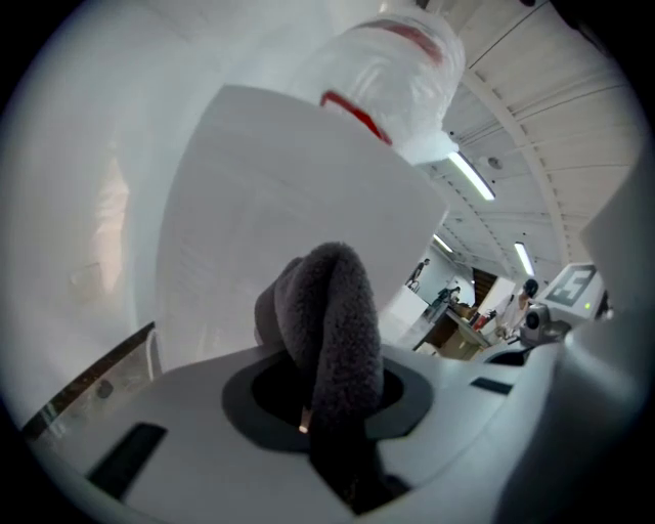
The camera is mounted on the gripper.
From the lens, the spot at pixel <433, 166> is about 2.10 m away.
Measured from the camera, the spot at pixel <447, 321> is 1.57 m away.
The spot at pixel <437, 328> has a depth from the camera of 1.59 m.
